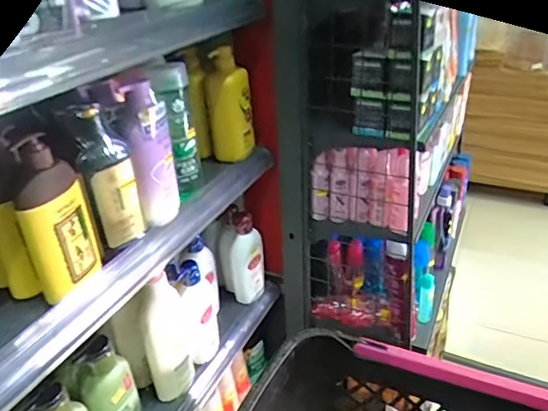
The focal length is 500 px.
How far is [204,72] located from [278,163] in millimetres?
222

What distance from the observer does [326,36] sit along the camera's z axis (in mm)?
797

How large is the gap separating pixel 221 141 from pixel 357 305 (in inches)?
19.35

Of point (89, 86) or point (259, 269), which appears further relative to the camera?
point (259, 269)

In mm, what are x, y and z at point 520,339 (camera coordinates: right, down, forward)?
(1041, 565, 2131)

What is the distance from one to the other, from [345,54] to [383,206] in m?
0.296

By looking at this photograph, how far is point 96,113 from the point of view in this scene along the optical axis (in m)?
0.603

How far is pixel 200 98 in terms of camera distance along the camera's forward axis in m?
0.872

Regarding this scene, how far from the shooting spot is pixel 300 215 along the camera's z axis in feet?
3.350

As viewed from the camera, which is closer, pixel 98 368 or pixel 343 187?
pixel 98 368

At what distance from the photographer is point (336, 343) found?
0.850 meters

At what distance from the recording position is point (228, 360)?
1122 mm

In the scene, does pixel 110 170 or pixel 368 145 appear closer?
pixel 110 170

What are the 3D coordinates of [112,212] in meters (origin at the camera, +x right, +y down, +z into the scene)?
(-0.209, 0.009, 0.651)

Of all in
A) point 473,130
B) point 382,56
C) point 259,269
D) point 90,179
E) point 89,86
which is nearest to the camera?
point 90,179

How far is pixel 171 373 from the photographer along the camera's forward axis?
846 millimetres

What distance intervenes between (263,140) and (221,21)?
250mm

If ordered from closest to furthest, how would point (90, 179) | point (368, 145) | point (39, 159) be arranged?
point (39, 159) → point (90, 179) → point (368, 145)

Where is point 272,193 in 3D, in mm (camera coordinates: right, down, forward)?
(-2, -24, 1004)

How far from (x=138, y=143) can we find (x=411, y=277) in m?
0.629

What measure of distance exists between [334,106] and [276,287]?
44.2 cm

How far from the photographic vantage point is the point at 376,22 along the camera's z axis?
939mm

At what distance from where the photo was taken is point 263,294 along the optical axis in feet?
3.674
